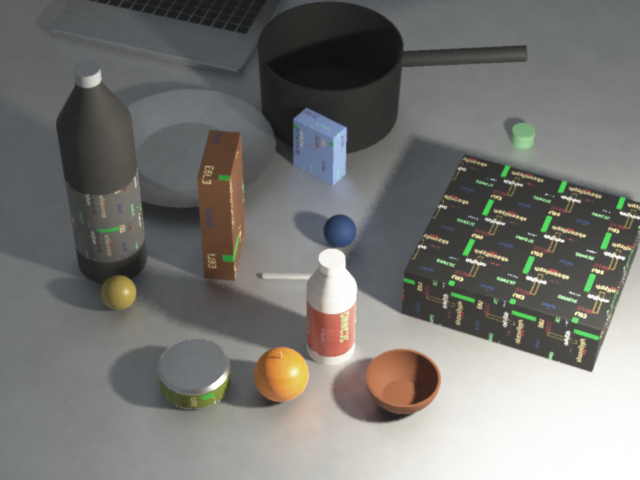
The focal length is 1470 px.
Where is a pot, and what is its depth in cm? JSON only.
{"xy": [344, 62], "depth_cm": 214.9}
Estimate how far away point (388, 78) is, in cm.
197.2
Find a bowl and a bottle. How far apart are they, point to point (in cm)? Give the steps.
Bowl: at (403, 380), depth ≈ 174.1 cm
Bottle: at (330, 310), depth ≈ 169.2 cm
Gap across the image ≈ 12.2 cm
Depth gap = 174.1 - 169.2 = 4.9 cm
Total distance = √(gap across the image² + depth gap²) = √(12.2² + 4.9²) = 13.1 cm
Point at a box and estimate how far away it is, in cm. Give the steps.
Pixel: (221, 204)
Edges: (218, 131), (224, 279)
Span in the image = √((224 - 218)² + (279 - 131)²) = 148 px
Physical span ≈ 19.2 cm
Distance = focal length × physical span / span in the image = 1470 × 19.2 / 148 = 190.7 cm
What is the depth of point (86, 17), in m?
2.222
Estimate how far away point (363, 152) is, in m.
2.030
